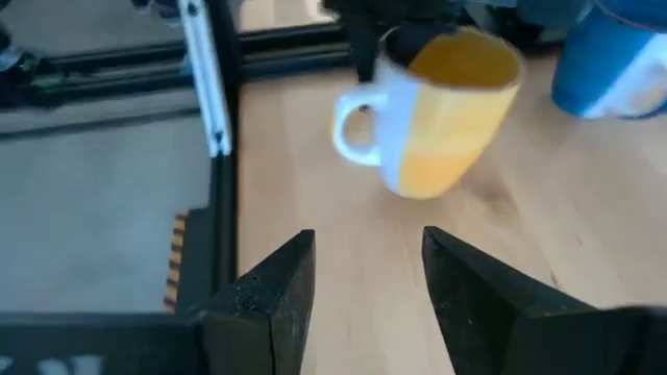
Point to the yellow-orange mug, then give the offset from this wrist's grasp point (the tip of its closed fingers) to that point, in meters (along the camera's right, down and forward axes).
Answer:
[443,109], offset (0.051, -0.062, 0.078)

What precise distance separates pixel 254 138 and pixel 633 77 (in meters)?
0.334

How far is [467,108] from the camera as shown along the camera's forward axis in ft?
0.609

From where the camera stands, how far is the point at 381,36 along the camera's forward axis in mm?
194

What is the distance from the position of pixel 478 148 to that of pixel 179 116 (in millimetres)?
292

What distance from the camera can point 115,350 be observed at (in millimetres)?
37

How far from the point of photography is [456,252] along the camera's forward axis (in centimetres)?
8.6

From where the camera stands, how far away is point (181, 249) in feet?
0.881

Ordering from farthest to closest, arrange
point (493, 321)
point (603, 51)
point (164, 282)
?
point (603, 51)
point (164, 282)
point (493, 321)

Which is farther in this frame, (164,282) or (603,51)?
(603,51)

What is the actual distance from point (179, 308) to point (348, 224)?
5.51 inches

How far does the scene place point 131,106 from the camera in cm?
36.6

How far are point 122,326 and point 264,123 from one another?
32.4 centimetres

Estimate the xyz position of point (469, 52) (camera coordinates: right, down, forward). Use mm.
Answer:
(87, -86, 215)

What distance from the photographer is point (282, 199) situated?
0.294 metres

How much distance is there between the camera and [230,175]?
0.999 ft

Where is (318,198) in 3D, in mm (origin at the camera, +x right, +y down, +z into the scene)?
(-13, 9, 293)

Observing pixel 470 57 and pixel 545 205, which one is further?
pixel 545 205
